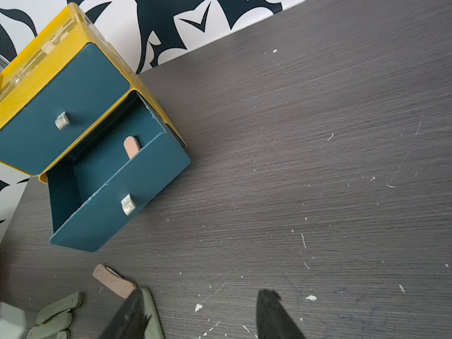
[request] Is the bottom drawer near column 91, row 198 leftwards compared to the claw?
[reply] yes
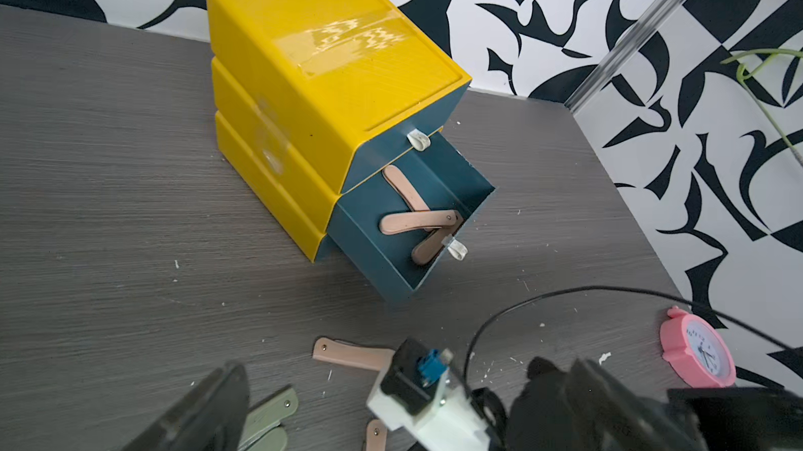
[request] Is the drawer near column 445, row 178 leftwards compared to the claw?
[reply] no
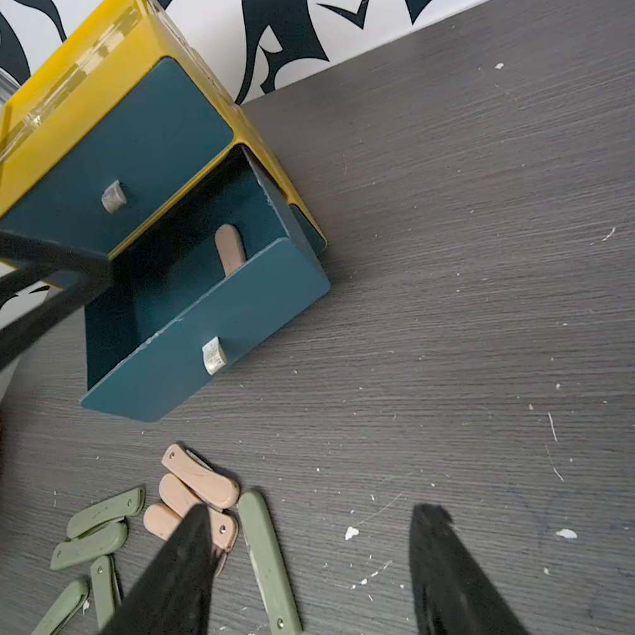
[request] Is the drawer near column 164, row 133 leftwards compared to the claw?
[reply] yes
